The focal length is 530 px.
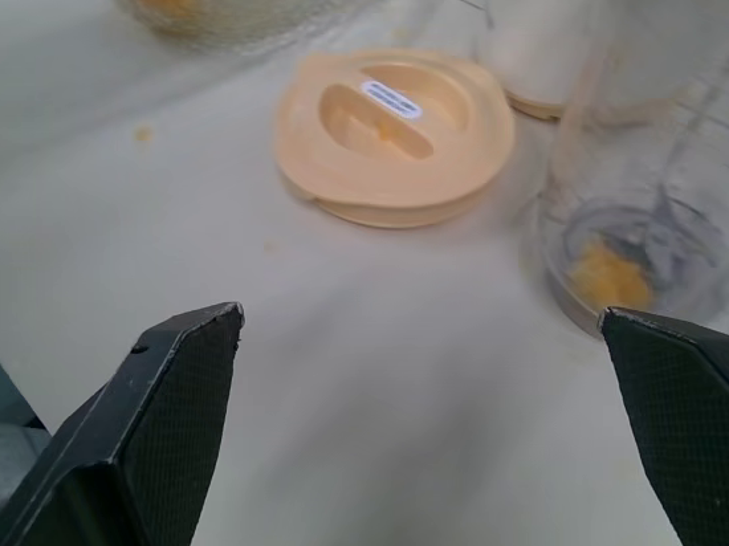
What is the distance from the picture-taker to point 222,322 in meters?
0.092

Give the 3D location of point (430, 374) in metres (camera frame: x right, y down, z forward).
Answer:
(0.027, 0.042, 0.213)

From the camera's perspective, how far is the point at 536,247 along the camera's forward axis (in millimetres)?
252

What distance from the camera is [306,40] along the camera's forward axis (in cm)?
35.8

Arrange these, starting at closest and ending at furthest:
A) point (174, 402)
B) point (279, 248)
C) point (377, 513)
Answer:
point (174, 402)
point (377, 513)
point (279, 248)

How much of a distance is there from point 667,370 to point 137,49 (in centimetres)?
36.2

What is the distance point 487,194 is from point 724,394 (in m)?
0.217

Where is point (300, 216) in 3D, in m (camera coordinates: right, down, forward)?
(-0.032, -0.028, 0.260)

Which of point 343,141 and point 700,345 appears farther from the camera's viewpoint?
point 343,141

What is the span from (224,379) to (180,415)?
20 millimetres

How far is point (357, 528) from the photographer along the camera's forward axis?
177mm

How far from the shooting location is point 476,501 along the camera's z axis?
18.2cm

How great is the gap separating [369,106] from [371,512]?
0.663ft

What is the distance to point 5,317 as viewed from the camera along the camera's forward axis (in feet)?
0.723

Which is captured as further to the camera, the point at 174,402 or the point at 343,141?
the point at 343,141

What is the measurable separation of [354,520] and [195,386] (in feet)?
0.413

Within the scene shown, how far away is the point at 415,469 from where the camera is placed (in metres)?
0.189

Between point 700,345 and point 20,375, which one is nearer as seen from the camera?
point 700,345

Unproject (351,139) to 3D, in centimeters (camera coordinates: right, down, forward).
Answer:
(-0.7, -7.1, 27.9)

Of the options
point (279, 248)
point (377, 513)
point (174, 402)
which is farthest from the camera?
point (279, 248)

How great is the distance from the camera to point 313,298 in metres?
0.232

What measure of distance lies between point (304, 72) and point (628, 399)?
10.06 inches

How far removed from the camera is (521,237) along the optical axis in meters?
0.257
